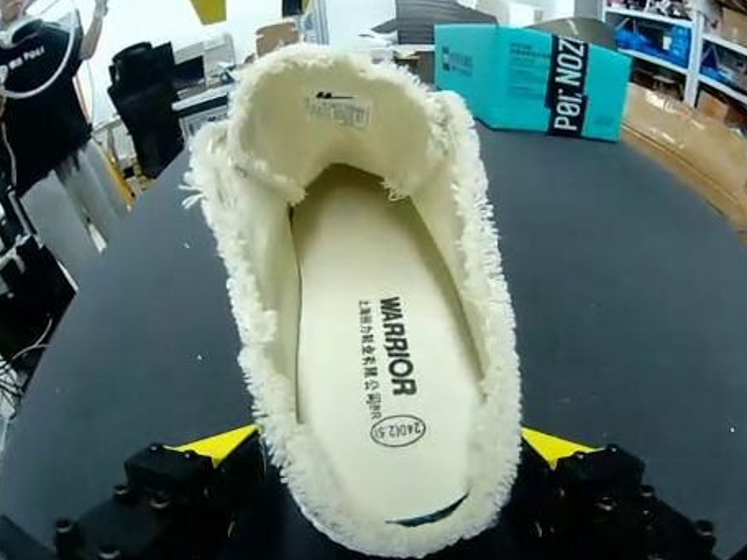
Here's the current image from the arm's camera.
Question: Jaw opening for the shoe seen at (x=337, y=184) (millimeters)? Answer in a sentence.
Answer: In reality, the shoe seen at (x=337, y=184) is 79 millimeters wide.

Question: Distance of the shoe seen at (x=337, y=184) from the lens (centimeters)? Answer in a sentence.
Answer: From the viewpoint of this photo, the shoe seen at (x=337, y=184) is 16.2 centimeters away.

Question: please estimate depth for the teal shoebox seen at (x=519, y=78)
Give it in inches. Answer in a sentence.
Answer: The estimated depth of the teal shoebox seen at (x=519, y=78) from the camera is 13.5 inches.

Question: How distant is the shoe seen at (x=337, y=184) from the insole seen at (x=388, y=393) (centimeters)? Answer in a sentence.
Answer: A straight line from the insole seen at (x=388, y=393) to the shoe seen at (x=337, y=184) would be 10.4 centimeters long.

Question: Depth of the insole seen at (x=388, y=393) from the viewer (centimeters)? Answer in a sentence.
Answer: Along the camera's viewing axis, the insole seen at (x=388, y=393) is 10.8 centimeters out.

